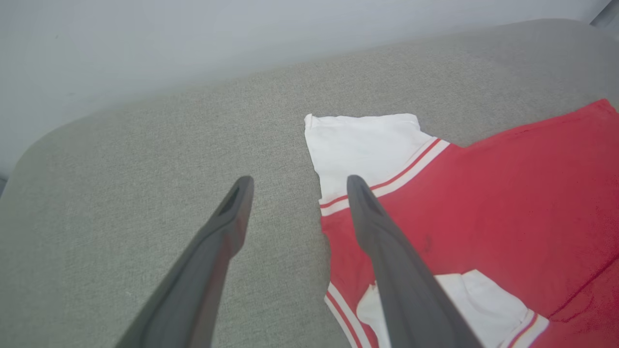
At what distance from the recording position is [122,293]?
212 millimetres

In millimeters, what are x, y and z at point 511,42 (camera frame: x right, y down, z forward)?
(373, -230, 416)

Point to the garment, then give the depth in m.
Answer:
(508, 203), 0.247 m

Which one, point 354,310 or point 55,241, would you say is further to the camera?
point 55,241

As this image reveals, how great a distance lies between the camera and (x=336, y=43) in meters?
0.558

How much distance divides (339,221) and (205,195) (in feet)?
0.488

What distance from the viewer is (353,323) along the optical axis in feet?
0.649

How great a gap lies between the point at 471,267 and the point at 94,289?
1.182 feet

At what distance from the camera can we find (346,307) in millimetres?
202

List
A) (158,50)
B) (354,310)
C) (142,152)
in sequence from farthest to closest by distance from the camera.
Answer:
(158,50)
(142,152)
(354,310)

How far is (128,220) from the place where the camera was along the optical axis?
0.818 ft

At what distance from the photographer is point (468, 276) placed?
0.208 meters

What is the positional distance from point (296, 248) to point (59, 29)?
0.542m

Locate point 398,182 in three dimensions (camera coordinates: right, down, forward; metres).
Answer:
(0.098, 0.018, 0.259)

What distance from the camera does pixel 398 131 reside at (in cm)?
29.0

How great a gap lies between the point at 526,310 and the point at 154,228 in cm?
35.7

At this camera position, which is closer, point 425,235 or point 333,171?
point 425,235

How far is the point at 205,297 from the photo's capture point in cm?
6.1
